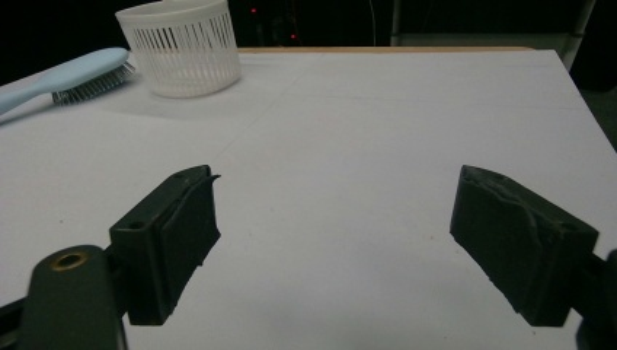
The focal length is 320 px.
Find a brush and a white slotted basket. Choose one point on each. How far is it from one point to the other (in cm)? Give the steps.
Brush: pixel (93, 73), depth ≈ 40.4 cm
White slotted basket: pixel (178, 32), depth ≈ 32.8 cm
Difference across the image ≈ 14.2 cm
Depth difference = 40.4 − 32.8 = 7.6 cm
Straight-line distance = √(difference across the image² + depth difference²) = √(14.2² + 7.6²) = 16.1 cm
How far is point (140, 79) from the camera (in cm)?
46.1
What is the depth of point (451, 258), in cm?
16.4
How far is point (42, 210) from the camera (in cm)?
23.2
